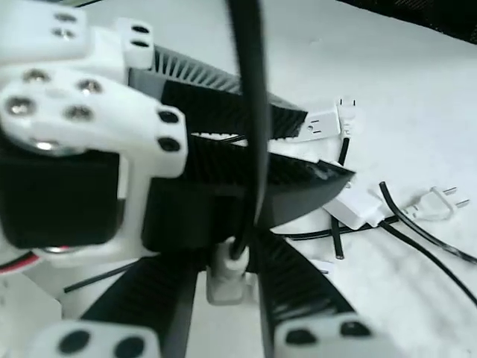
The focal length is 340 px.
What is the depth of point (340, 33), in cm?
45.9
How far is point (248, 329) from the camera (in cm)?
20.6
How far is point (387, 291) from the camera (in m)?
0.214
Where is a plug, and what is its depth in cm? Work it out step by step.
Pixel: (436, 205)
Edges: (426, 193), (445, 218)
Size in the image = √((445 − 426)² + (218 − 193)²) = 31 px
Actual size ≈ 2.2 cm
Depth = focal length × actual size / size in the image = 340 × 2.2 / 31 = 24.1 cm
